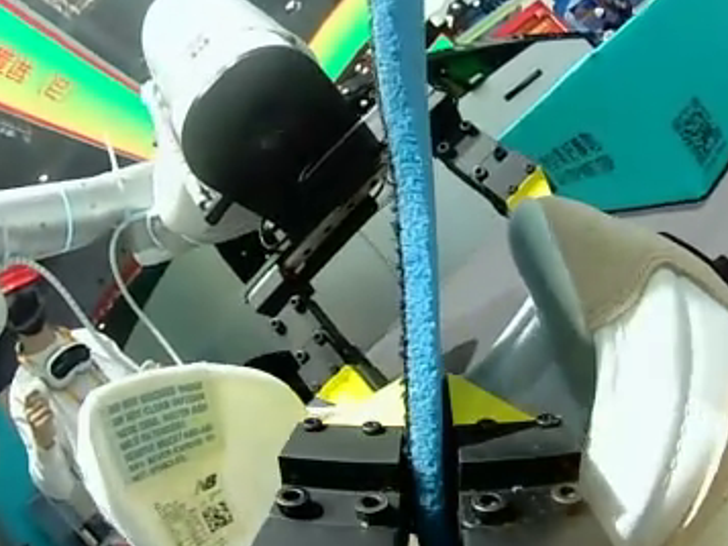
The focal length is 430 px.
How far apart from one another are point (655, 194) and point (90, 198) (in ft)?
2.31

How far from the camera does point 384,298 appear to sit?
2634 mm

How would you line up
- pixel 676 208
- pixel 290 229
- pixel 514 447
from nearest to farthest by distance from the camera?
pixel 514 447
pixel 290 229
pixel 676 208

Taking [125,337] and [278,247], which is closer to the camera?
[278,247]

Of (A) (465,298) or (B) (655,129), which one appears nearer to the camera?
(B) (655,129)

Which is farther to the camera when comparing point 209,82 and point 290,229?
point 290,229

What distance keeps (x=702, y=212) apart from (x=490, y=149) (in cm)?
19.8

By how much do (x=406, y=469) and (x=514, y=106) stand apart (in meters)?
2.78

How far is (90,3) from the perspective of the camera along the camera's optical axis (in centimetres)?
428.7

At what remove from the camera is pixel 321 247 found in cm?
20.3

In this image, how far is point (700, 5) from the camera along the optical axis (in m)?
0.23

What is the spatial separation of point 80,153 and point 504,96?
20.436 feet

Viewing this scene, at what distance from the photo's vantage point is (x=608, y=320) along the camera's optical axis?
0.09 metres

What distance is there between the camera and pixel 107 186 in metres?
0.58

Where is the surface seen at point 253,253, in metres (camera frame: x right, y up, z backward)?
(-0.701, 0.113, -2.688)

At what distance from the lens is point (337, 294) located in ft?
8.68

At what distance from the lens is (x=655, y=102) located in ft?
0.79

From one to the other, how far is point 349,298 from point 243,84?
2.51 metres

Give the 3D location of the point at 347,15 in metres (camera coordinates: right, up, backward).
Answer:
(-0.413, 4.379, -6.491)

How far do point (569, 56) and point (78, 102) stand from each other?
243.65 inches

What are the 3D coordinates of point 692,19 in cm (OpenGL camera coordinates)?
(26.1, 20.3, -22.9)

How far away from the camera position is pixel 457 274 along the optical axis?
828 millimetres

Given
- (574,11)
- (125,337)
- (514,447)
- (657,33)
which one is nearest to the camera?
(514,447)
